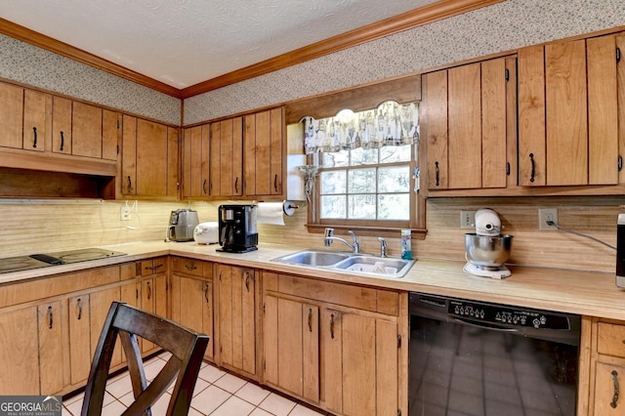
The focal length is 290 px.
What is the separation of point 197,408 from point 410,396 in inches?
50.9

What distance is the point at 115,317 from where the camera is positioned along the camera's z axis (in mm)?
918

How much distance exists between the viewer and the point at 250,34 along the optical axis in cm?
202

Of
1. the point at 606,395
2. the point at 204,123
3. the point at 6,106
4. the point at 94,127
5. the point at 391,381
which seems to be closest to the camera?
the point at 606,395

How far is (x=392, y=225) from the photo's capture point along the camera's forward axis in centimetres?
213

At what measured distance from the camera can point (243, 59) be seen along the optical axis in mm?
2365

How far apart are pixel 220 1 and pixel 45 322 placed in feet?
7.22

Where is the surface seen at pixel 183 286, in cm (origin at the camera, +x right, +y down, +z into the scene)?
(-106, 64, 233)

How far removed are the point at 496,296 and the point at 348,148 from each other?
4.39 ft

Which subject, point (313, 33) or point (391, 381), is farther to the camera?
point (313, 33)

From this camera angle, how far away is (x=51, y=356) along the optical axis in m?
1.76

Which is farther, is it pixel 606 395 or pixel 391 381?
pixel 391 381

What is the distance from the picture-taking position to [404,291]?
56.5 inches

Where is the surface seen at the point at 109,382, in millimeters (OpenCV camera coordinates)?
(-1428, 1228, 2010)

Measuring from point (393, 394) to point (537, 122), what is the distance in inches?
61.5

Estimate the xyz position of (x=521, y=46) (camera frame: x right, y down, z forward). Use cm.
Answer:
(111, -86, 152)

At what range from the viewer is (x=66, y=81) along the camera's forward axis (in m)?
2.14

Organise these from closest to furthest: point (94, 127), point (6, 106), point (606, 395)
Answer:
point (606, 395) → point (6, 106) → point (94, 127)

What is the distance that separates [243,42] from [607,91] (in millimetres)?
2148

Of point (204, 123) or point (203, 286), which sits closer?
point (203, 286)

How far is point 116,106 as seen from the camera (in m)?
2.44

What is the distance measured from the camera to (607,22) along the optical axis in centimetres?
135

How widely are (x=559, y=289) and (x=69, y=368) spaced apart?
2800 mm
